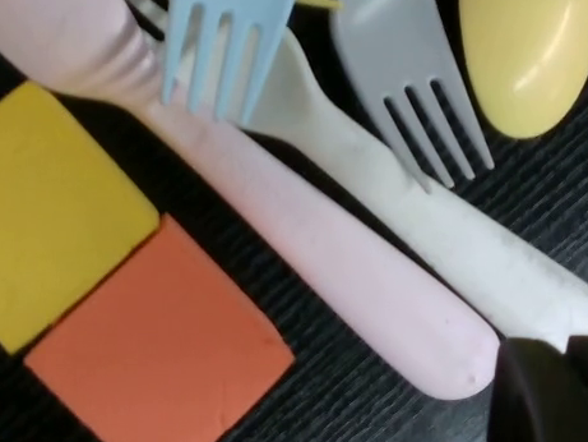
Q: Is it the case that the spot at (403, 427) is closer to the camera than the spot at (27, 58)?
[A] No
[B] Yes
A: A
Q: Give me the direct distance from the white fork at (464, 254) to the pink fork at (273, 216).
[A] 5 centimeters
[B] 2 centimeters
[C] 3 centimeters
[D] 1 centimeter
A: A
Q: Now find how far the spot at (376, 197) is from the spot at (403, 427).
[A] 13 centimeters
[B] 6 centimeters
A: B
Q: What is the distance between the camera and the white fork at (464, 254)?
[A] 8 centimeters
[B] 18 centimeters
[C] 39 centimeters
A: B
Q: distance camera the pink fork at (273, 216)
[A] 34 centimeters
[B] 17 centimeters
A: B
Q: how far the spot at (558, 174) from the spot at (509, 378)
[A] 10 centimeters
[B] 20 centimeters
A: A
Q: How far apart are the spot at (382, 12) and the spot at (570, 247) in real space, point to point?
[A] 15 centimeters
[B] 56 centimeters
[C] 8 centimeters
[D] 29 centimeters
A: C
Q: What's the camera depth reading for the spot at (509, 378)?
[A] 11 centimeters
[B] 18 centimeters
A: A
